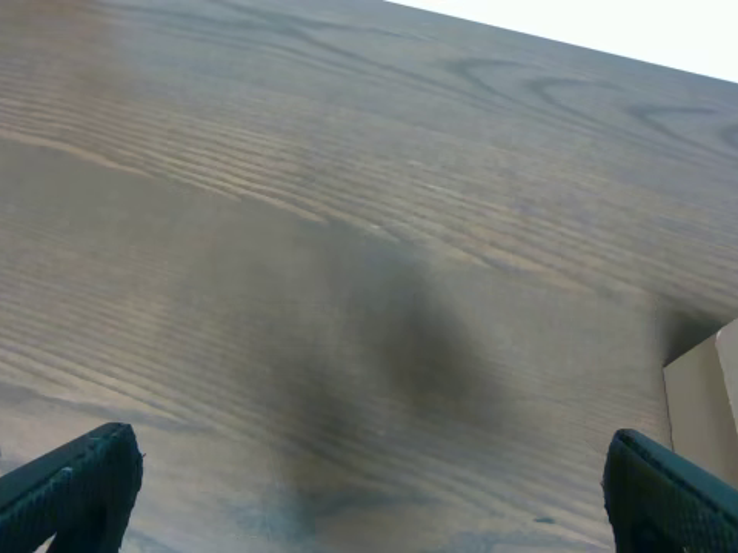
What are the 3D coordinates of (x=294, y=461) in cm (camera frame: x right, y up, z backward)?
(-4.6, -11.5, -30.8)

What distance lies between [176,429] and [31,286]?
0.16 m

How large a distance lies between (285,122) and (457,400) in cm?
29.9

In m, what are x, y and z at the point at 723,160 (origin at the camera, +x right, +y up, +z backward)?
(0.352, 0.115, -0.491)

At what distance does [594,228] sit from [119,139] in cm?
42.6

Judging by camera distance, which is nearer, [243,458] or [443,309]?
[243,458]

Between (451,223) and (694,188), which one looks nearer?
(451,223)

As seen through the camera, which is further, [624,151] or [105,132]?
[624,151]

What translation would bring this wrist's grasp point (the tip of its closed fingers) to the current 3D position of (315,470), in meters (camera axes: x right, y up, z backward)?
(-0.032, -0.086, -0.211)

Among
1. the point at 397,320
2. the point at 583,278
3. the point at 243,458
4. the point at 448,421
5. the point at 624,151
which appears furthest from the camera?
the point at 624,151

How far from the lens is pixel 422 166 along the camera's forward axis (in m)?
0.45

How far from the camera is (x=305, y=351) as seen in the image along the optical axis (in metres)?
0.35

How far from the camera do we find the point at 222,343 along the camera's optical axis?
347 millimetres

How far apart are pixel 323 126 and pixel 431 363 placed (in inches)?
9.86

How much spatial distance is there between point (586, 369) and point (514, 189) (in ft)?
0.56

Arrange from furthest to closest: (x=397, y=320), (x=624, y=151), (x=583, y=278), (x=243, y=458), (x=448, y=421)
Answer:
(x=624, y=151)
(x=583, y=278)
(x=397, y=320)
(x=448, y=421)
(x=243, y=458)

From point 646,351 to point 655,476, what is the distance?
33.5 centimetres

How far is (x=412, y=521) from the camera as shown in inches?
11.63

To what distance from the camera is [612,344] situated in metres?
0.37

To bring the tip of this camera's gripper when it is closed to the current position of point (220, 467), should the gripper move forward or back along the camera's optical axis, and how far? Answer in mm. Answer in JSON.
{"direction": "forward", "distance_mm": 208}

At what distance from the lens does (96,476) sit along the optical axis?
3.39 inches

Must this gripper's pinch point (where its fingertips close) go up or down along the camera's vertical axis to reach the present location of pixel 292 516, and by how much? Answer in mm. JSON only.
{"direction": "down", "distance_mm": 107}

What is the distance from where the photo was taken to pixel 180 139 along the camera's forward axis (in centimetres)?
44.9

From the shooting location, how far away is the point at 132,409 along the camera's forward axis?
0.32 m

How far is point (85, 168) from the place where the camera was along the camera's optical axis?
0.42 metres

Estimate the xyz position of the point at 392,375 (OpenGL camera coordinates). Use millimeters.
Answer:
(16, -68, -345)

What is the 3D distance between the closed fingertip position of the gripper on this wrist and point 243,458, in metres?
0.24
